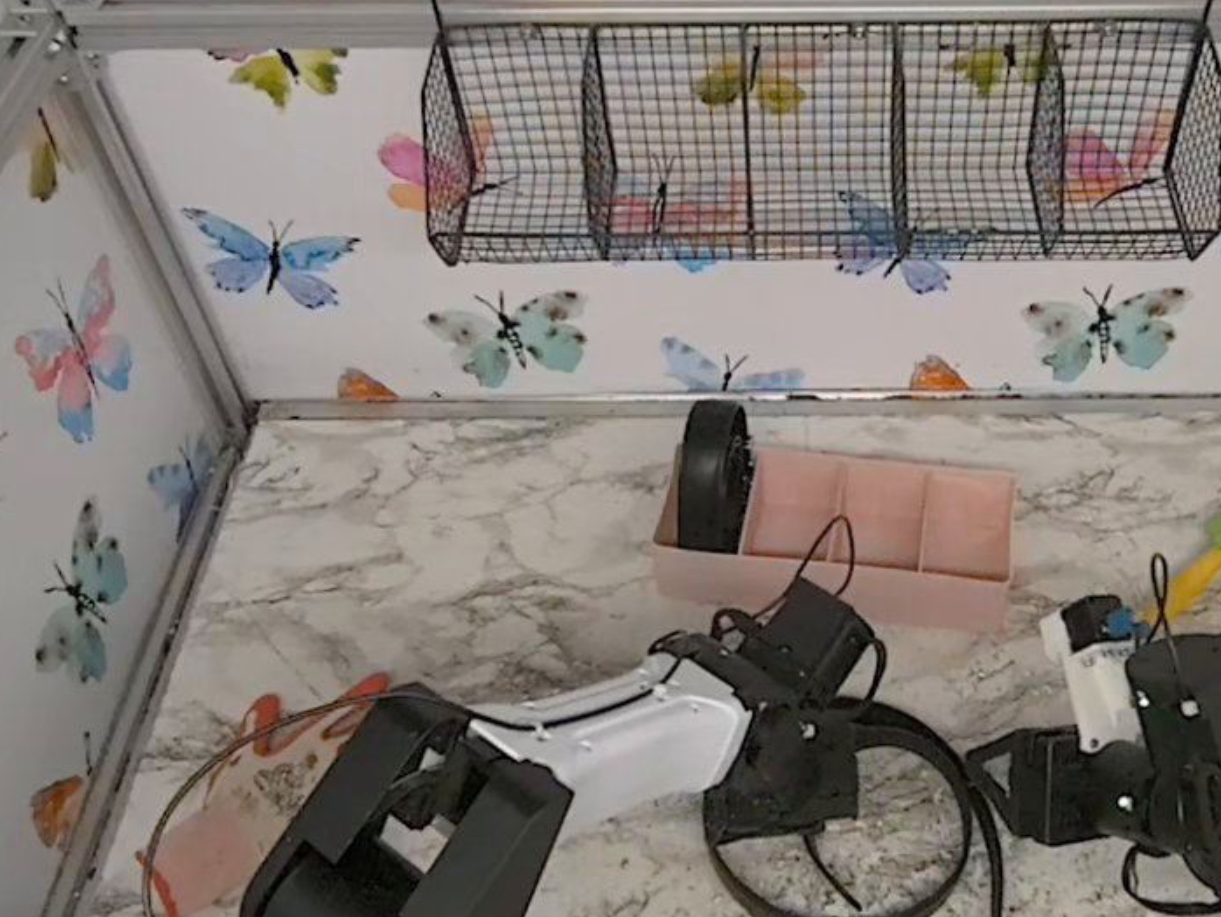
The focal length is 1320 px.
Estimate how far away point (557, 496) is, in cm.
116.8
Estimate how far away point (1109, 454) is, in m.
1.202
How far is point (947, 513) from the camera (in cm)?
114.9
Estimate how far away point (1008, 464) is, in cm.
119.7
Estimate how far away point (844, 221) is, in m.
1.121
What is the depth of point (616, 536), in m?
1.140
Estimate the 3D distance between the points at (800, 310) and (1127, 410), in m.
0.324
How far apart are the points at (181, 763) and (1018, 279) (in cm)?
80.8
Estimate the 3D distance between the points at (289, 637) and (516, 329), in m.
0.348
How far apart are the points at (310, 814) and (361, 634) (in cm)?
56.3
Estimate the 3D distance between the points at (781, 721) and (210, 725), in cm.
53.5
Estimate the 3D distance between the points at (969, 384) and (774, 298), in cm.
21.2
